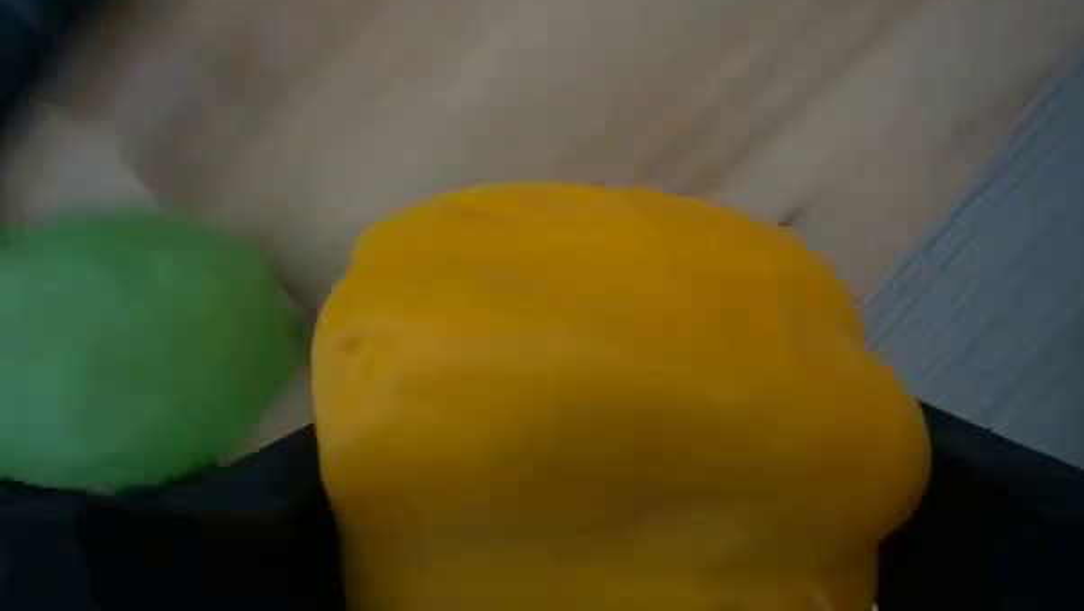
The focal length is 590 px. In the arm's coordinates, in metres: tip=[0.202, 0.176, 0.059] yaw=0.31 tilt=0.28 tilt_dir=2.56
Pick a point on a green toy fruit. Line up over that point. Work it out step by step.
Green toy fruit: pixel (125, 352)
Going straight down, the gripper lands at: (634, 392)
Gap right in the image ≈ -0.136 m
Gap up in the image ≈ -0.003 m
Image right, in the arm's axes = (cos(yaw), sin(yaw)) = (cos(0.31), sin(0.31)) = (0.952, 0.305)
Image up, in the arm's axes = (-sin(yaw), cos(yaw)) = (-0.305, 0.952)
Move = gap right * image right + gap up * image up = -0.136 * (0.952, 0.305) + (-0.003) * (-0.305, 0.952) = (-0.129, -0.044) m
New position = tip + move = (0.202, 0.176) + (-0.129, -0.044) = (0.073, 0.132) m
Distance to move = sqrt((-0.129)^2 + (-0.044)^2) = 0.136 m
Lined up before the move (within 0.02 m)? 0.136 >= 0.02, so no
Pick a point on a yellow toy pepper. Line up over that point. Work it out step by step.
Yellow toy pepper: pixel (613, 395)
Going straight down, the gripper lands at: (634, 392)
Gap right in the image ≈ 0.002 m
Gap up in the image ≈ 0.014 m
Image right, in the arm's axes = (cos(yaw), sin(yaw)) = (cos(0.31), sin(0.31)) = (0.952, 0.305)
Image up, in the arm's axes = (-sin(yaw), cos(yaw)) = (-0.305, 0.952)
Move = gap right * image right + gap up * image up = 0.002 * (0.952, 0.305) + 0.014 * (-0.305, 0.952) = (-0.002, 0.014) m
New position = tip + move = (0.202, 0.176) + (-0.002, 0.014) = (0.200, 0.190) m
Distance to move = sqrt((-0.002)^2 + 0.014^2) = 0.014 m
Lined up before the move (within 0.02 m)? 0.014 < 0.02, so yes
